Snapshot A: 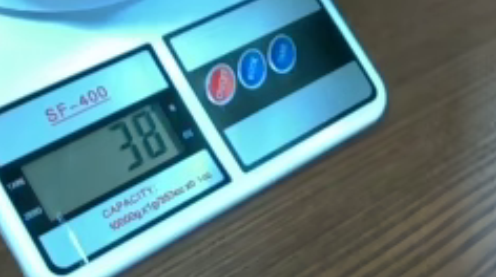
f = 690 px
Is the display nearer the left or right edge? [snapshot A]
left

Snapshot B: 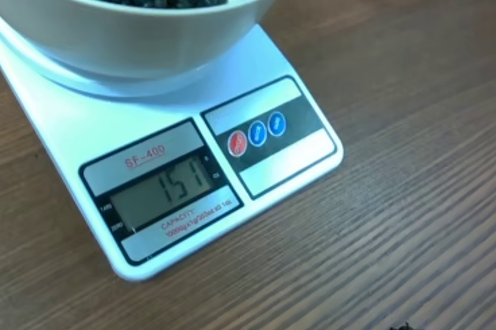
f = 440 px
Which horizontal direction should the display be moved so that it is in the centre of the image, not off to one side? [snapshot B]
right

